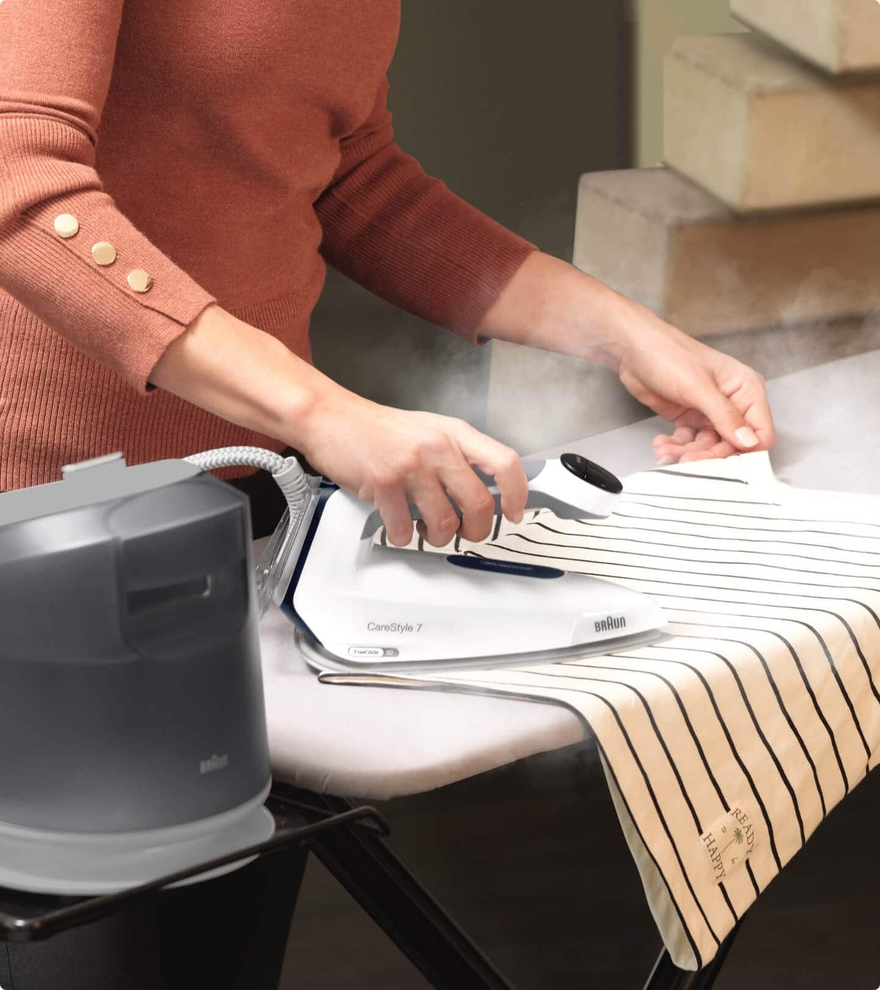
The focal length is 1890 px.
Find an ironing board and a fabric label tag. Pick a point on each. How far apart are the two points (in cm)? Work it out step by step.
Ironing board: at (487, 728), depth ≈ 122.4 cm
Fabric label tag: at (729, 843), depth ≈ 130.3 cm
Gap in the image plane ≈ 19.1 cm
Depth gap = 130.3 - 122.4 = 7.9 cm
Total distance = √(gap in the image plane² + depth gap²) = √(19.1² + 7.9²) = 20.7 cm
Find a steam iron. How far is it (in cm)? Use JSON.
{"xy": [445, 587], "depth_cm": 133.0}
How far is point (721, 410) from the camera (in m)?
1.690
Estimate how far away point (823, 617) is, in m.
1.370
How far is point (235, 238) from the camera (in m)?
1.515
